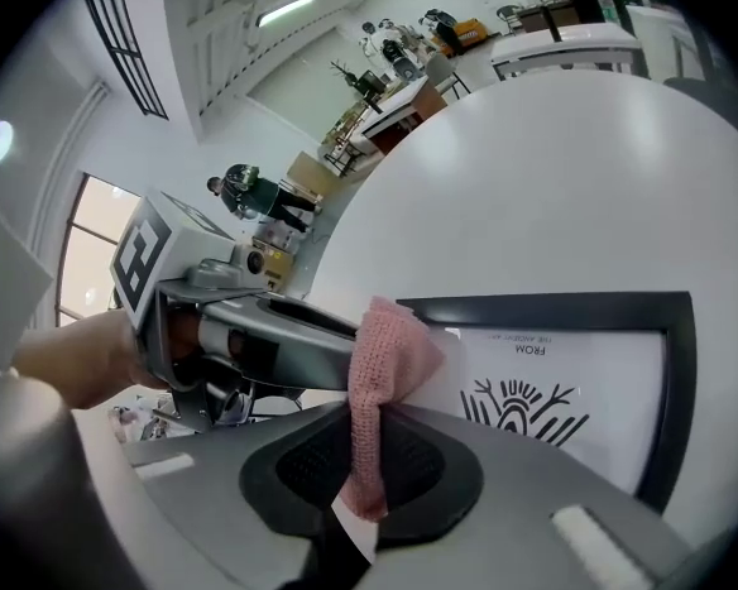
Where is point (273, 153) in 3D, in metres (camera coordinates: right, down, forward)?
(-1.742, -2.645, 2.872)

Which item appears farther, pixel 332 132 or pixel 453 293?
pixel 332 132

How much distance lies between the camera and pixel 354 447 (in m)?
0.087

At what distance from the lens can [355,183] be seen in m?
2.522

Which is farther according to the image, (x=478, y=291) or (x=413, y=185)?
(x=413, y=185)

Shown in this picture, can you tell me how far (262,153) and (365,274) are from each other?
13.488 feet

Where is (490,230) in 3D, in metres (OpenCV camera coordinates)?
(0.079, -0.042, 0.109)

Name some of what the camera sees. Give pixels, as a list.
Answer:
- pink knitted cloth (373, 383)

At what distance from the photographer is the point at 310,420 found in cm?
7.3

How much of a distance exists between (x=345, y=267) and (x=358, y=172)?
338.1cm

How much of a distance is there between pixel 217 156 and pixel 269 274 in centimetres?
238.6

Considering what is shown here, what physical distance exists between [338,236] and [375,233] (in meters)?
0.097

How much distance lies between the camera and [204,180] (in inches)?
93.14

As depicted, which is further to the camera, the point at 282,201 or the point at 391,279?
the point at 282,201

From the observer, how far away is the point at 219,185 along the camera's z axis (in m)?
2.448

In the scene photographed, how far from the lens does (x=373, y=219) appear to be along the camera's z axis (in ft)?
0.716

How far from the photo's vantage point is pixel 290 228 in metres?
3.007

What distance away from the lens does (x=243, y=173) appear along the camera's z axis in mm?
2205
